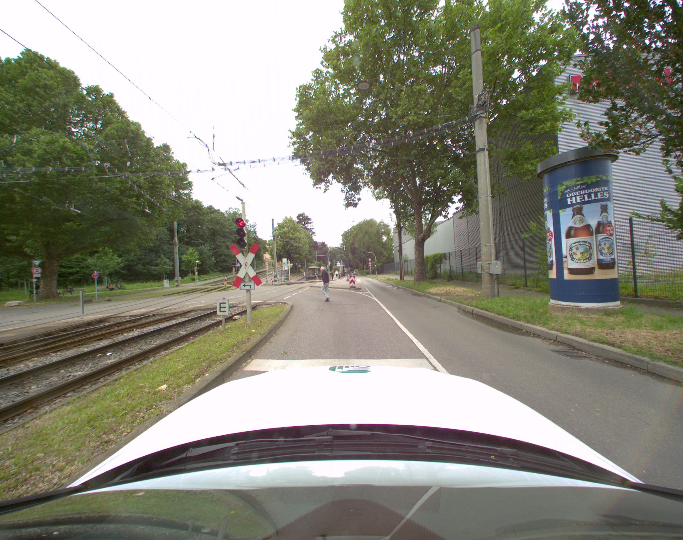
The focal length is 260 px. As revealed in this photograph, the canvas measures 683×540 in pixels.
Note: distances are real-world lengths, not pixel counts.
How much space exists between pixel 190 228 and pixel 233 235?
18872mm

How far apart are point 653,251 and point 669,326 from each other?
1411 cm

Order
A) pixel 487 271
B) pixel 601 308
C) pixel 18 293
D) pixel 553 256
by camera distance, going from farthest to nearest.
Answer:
pixel 18 293
pixel 487 271
pixel 553 256
pixel 601 308

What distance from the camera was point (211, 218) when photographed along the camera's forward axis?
216 ft

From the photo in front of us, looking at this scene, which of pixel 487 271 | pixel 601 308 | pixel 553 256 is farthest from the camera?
pixel 487 271

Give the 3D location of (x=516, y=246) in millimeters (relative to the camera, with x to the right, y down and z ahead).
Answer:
(12145, -1511, 18219)

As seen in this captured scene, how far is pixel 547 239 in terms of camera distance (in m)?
7.20

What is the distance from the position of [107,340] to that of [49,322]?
6.61 meters

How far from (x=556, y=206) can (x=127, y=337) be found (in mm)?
12687

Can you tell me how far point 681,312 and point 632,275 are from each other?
1982mm

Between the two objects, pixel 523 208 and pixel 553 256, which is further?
pixel 523 208

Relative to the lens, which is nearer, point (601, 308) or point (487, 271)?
point (601, 308)

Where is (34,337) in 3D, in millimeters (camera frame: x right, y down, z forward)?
(-9925, 2170, 8123)

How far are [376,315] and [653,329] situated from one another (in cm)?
616

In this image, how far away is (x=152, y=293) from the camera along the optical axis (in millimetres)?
32477

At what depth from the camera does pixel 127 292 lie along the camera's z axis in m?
32.4

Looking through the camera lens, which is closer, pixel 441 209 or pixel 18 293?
pixel 441 209

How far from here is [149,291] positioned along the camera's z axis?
115 feet

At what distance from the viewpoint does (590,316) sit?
6.14 metres

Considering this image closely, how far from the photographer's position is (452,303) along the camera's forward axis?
1109 cm

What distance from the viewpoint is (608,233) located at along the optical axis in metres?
6.31

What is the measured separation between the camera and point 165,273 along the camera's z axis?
53528mm

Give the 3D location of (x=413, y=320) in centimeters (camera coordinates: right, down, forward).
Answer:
(203, 157, 778)
